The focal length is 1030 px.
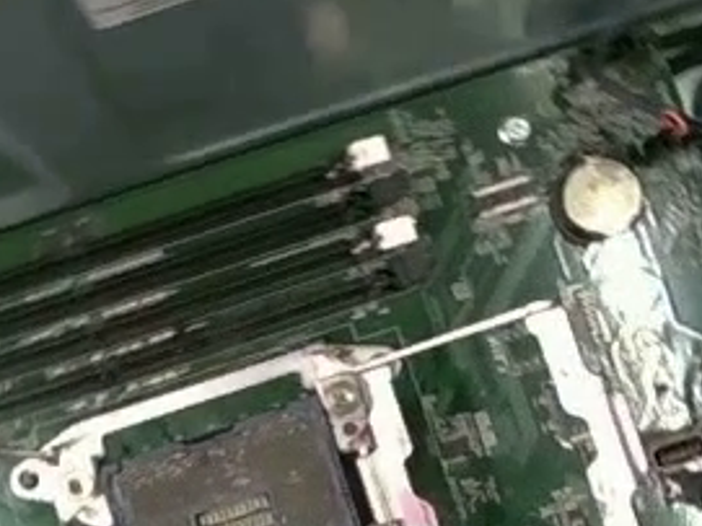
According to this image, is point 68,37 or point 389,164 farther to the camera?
point 389,164

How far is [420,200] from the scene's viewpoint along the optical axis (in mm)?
269

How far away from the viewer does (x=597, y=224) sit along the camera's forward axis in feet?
0.865

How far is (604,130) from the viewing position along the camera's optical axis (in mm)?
274

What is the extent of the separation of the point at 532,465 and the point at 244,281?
0.086 meters

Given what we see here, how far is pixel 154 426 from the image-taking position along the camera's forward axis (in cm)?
25.6

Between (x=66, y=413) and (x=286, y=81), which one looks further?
(x=66, y=413)

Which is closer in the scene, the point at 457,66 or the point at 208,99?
the point at 208,99

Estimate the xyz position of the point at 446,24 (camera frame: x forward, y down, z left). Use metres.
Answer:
(0.226, -0.051, -0.020)

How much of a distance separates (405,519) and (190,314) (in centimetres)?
7.4

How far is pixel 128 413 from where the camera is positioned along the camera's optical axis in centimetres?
25.7

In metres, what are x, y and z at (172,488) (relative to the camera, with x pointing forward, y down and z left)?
(0.253, 0.056, 0.045)

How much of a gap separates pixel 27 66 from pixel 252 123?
9.2 centimetres

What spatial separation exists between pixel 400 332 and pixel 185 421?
5.9 cm

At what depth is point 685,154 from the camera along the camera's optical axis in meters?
0.274

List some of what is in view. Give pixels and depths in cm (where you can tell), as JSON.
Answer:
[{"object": "cpu cover", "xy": [599, 434], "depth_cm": 26.4}, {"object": "thin wire lever", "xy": [483, 327]}]

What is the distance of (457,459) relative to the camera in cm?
26.1

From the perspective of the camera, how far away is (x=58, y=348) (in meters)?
0.256
